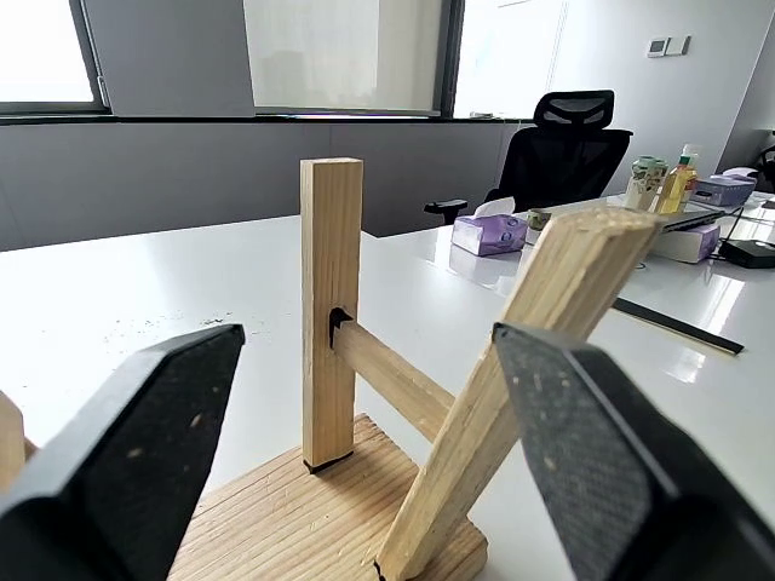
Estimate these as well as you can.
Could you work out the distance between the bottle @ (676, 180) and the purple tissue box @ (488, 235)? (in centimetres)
Approx. 60.0 cm

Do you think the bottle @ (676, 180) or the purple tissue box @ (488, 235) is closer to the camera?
The purple tissue box

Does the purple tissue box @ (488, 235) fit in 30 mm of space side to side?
No

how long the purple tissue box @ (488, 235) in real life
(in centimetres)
Approx. 14.6 cm

